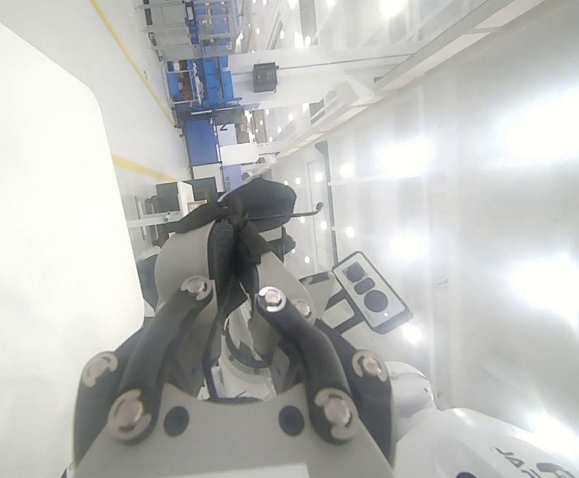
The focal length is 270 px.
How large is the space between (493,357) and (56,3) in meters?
5.475

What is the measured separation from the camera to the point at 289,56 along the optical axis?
15.124 feet

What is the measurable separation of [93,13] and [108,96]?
733 mm

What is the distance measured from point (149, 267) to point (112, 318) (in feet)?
6.855

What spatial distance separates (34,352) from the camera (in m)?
0.285

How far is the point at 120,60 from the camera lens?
2579 millimetres

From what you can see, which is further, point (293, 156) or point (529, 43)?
point (293, 156)

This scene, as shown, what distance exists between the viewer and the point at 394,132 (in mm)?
4736

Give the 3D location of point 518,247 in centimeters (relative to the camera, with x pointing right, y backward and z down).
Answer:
(242.5, -347.2, 7.5)

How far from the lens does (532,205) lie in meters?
3.320

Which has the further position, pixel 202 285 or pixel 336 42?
pixel 336 42

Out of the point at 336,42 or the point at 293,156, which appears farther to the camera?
the point at 293,156

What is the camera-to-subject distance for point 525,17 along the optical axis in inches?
129.53

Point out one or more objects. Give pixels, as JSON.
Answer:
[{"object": "tie", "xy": [298, 215]}]

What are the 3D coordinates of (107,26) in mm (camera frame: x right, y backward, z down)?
(-1853, -2331, -2159)

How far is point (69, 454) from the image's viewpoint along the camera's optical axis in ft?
1.069

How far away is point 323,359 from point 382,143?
17.633 feet

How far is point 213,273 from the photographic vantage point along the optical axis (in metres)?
0.103
